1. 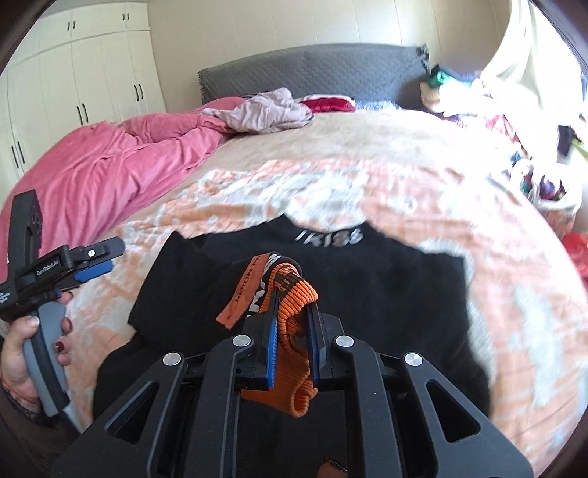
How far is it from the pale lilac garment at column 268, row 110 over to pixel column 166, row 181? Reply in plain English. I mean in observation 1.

It comes to 636mm.

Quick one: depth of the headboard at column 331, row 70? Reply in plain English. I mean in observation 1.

Approximately 1485mm.

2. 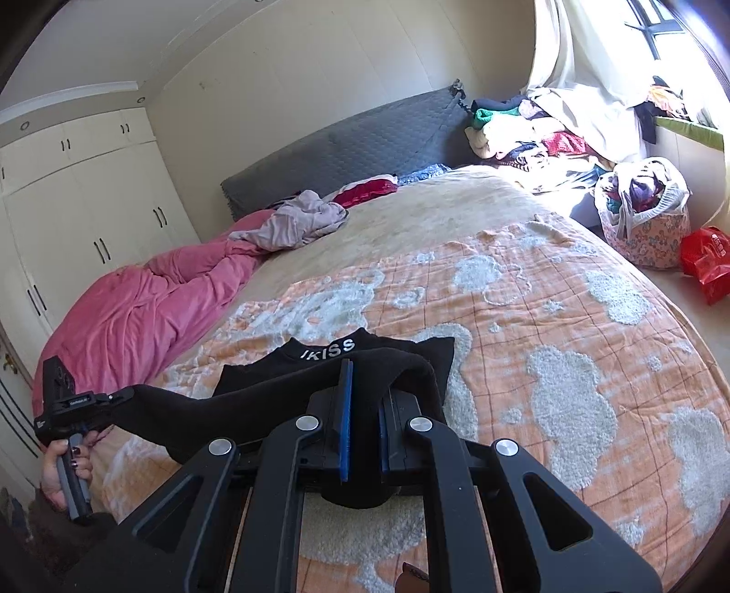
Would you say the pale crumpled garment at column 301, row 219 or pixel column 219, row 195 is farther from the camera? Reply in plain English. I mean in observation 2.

Pixel column 219, row 195 is the farther one.

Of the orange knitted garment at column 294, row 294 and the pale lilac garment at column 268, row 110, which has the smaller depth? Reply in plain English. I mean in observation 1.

The orange knitted garment sits closer.

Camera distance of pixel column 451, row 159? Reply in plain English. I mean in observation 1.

Roughly 552mm.

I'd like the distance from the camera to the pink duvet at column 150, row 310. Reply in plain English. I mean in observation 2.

Roughly 668mm from the viewpoint.

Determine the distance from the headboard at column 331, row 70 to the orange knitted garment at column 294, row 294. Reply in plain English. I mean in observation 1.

2040mm

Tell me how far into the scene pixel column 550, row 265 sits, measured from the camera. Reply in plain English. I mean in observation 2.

Maybe 411mm.

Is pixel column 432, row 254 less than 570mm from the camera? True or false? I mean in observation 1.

true

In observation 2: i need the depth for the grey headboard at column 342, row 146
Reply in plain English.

Close to 1902mm.

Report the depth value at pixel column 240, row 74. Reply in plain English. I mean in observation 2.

Roughly 1789mm from the viewpoint.

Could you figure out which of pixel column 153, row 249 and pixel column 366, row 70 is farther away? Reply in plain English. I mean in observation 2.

Looks like pixel column 153, row 249.

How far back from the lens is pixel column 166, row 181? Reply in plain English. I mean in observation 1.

Roughly 645mm.

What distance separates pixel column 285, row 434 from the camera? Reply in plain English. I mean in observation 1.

Somewhere near 133mm.

